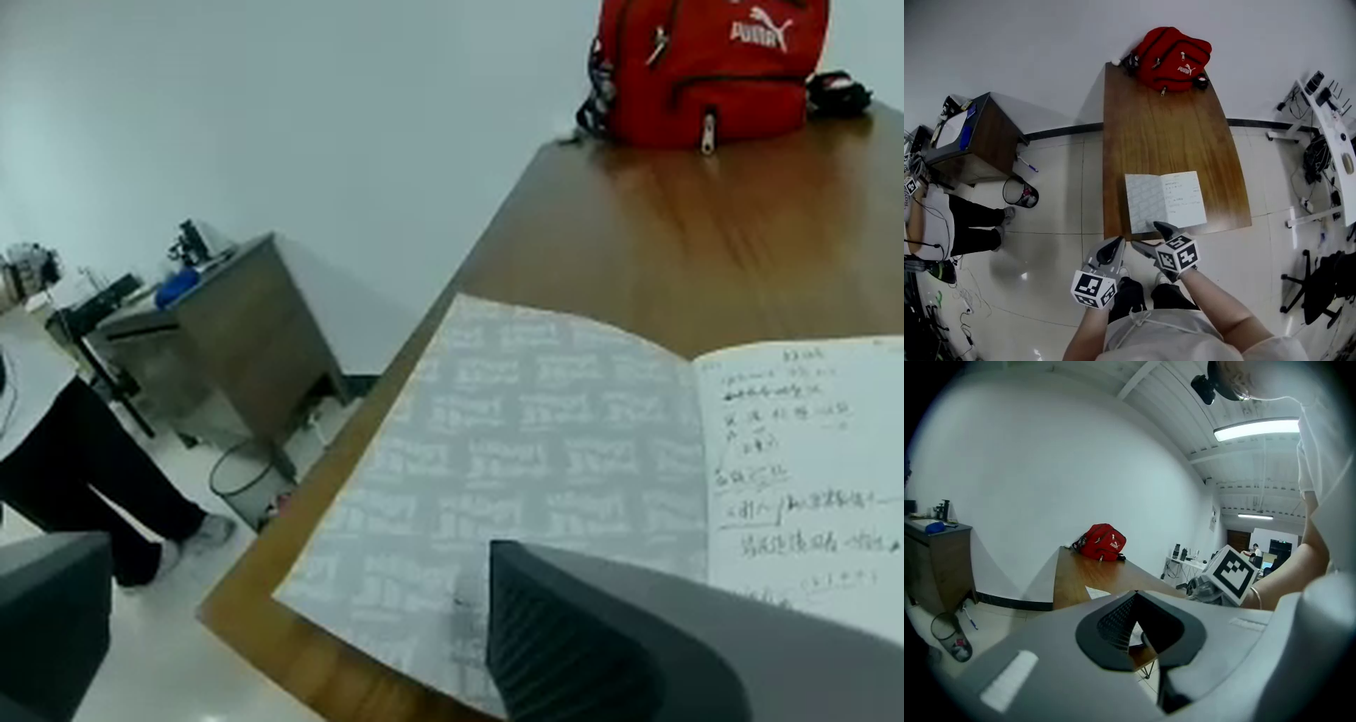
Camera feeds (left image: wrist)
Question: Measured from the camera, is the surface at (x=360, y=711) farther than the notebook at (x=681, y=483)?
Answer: no

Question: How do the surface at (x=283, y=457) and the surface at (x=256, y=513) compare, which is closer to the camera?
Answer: the surface at (x=256, y=513)

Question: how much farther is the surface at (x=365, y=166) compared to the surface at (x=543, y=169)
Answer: 315 millimetres

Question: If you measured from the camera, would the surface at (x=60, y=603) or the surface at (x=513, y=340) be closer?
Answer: the surface at (x=60, y=603)

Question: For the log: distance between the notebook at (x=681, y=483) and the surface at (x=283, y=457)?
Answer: 1401 millimetres

